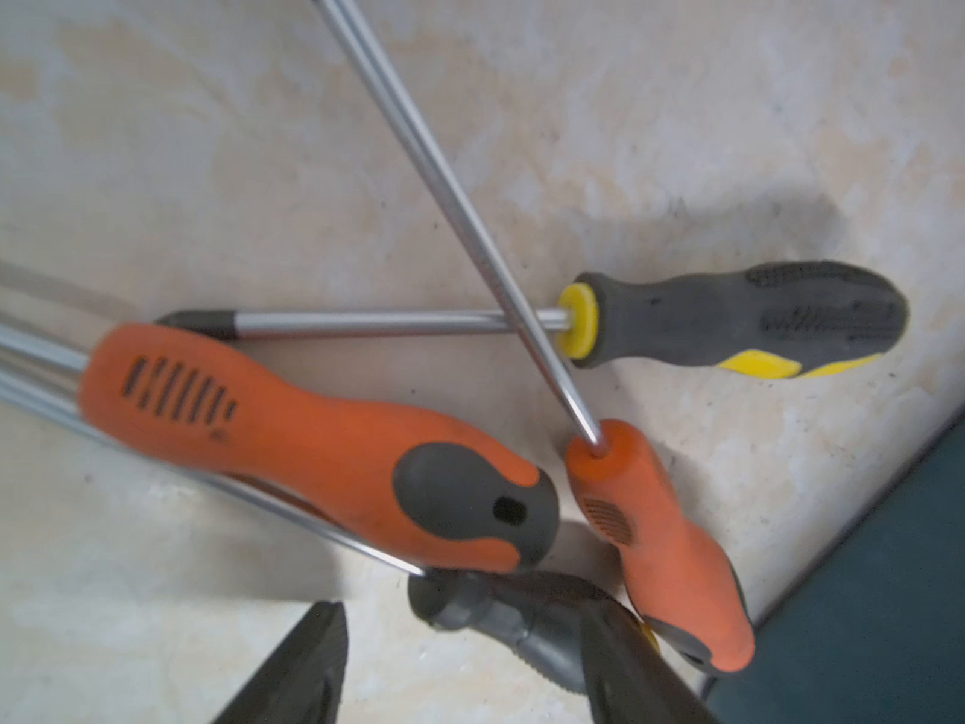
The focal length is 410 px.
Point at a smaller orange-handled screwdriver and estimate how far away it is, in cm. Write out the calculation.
Pixel: (667, 545)
Edge pixels: (624, 574), (701, 527)
Size in the image = sqrt((701 - 624)^2 + (574 - 527)^2) = 90 px
Real size ≈ 2.3 cm
Distance from the camera = focal length * real size / size in the image = 410 * 2.3 / 90 = 10.5 cm
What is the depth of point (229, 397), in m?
0.06
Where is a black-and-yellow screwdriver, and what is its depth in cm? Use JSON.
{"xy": [737, 319], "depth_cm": 8.0}
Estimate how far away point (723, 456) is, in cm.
12.8
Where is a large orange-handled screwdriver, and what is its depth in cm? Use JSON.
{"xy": [309, 450], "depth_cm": 6.3}
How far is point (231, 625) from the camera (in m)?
0.09
